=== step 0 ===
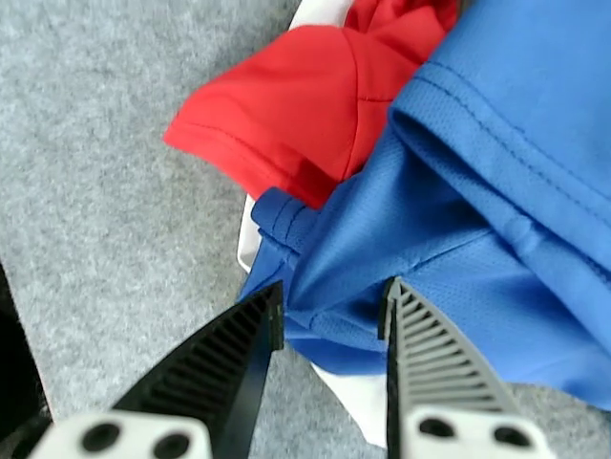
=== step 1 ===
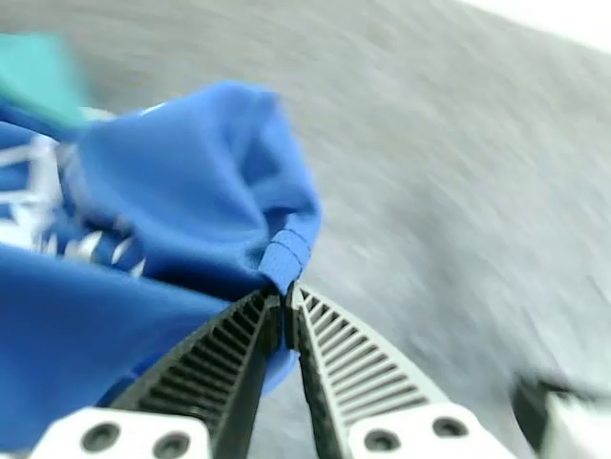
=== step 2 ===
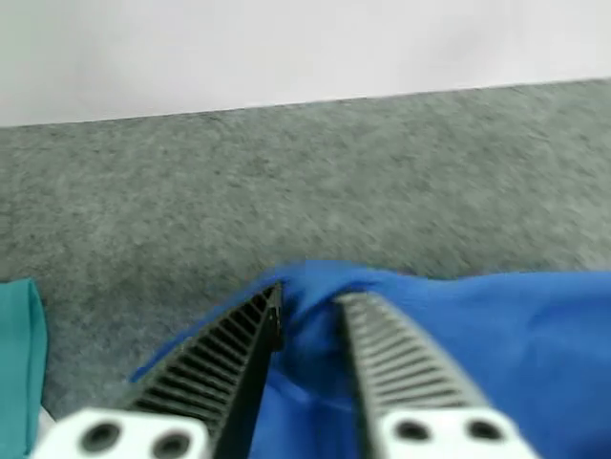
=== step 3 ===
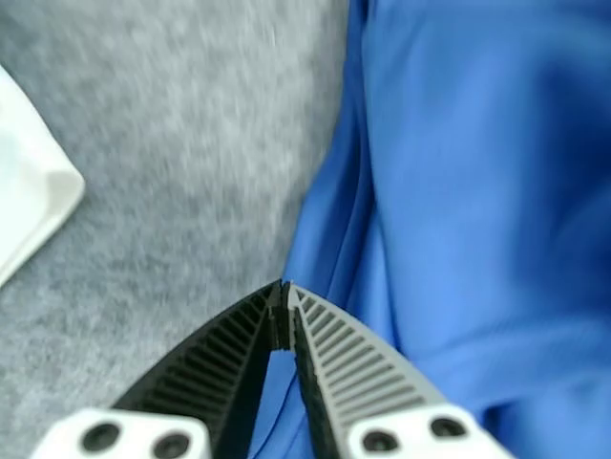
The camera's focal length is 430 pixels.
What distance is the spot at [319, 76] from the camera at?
13.2 centimetres

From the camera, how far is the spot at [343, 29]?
13.1 centimetres

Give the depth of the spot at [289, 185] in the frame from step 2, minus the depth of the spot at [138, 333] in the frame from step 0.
8.3 centimetres

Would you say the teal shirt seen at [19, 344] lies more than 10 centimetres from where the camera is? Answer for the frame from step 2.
Yes

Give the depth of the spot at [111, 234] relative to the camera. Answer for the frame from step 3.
13.2 centimetres

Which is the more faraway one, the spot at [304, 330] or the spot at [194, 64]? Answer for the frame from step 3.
The spot at [194, 64]

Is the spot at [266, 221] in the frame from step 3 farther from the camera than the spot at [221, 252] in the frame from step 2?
No

